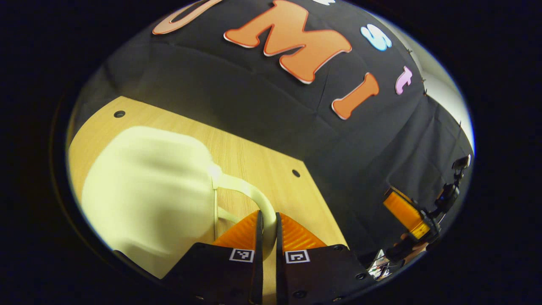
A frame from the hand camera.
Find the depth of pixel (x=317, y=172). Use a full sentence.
From the lens, pixel (x=317, y=172) is about 77.8 centimetres away.

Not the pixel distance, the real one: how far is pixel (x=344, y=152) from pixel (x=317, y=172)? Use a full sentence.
The Euclidean distance from pixel (x=344, y=152) to pixel (x=317, y=172) measures 20.8 centimetres.

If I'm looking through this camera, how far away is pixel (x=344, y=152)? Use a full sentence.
The z-distance from the camera to pixel (x=344, y=152) is 68.4 centimetres.

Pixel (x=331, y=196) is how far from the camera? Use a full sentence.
Seen from the camera, pixel (x=331, y=196) lies at a depth of 80.5 centimetres.

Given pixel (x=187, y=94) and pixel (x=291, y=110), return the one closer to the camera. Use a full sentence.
Between pixel (x=187, y=94) and pixel (x=291, y=110), the lens is nearest to pixel (x=187, y=94).

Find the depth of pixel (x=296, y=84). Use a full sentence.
From where the picture was taken, pixel (x=296, y=84) is about 45.7 centimetres away.

